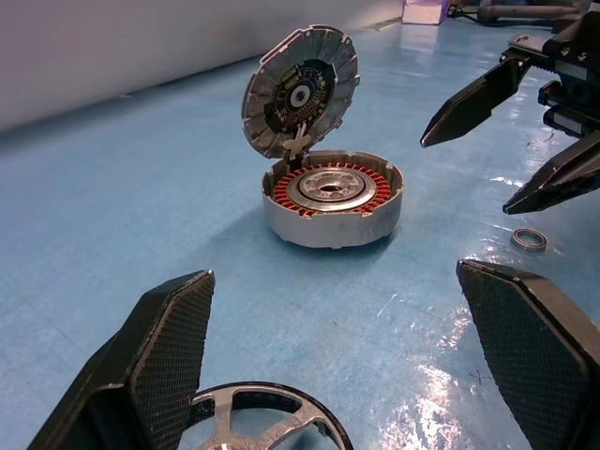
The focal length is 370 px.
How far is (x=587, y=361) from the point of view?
61 mm

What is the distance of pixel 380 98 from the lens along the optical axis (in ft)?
1.64

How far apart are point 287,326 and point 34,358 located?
0.13 metres

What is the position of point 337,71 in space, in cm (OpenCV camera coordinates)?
(2.4, -10.2, 23.9)

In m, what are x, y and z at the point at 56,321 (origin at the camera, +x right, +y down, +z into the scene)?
(-0.137, 0.052, 0.207)

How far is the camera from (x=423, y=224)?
26.8cm

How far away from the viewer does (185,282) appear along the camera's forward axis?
89 millimetres

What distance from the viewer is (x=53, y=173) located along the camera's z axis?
1.174 ft

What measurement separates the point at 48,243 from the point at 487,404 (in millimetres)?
295

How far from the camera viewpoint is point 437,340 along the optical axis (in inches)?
7.26

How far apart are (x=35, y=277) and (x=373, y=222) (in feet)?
0.73

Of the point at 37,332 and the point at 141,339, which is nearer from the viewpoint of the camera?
the point at 141,339

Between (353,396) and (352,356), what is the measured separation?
2.1 cm

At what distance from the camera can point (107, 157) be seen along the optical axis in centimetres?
38.4

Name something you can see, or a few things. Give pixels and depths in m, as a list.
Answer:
- lid [300,92]: 0.234 m
- motor housing [332,199]: 0.239 m

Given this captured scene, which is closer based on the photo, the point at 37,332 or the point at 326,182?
the point at 37,332

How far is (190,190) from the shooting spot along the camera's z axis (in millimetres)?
324

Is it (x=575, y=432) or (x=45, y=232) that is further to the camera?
(x=45, y=232)
